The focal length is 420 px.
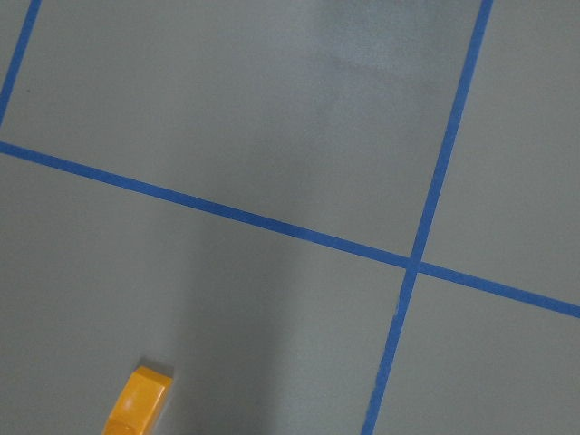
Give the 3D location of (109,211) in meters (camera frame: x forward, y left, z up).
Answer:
(0.380, 0.165, 0.004)

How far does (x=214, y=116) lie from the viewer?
380 mm

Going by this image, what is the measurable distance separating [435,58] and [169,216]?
0.278m

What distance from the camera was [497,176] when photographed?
14.49 inches

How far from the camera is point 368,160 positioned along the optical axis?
1.224 ft

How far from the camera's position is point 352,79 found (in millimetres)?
377

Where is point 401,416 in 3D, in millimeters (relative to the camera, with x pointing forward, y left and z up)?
(362, -96, -174)

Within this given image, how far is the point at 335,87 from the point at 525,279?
0.777ft

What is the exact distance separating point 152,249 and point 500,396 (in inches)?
13.00

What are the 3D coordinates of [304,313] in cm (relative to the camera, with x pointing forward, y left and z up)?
(36.9, -1.2, -8.6)

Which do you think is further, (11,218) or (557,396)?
(11,218)

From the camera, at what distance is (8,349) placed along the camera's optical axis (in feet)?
1.238

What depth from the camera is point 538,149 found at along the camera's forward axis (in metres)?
0.368

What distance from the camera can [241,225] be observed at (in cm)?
37.5

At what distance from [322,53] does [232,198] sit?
0.506ft

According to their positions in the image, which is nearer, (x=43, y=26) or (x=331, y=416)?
(x=331, y=416)

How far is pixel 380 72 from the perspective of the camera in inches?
14.81

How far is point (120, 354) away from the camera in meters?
0.374

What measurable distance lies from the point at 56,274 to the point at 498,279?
1.290ft

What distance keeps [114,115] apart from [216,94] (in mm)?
95
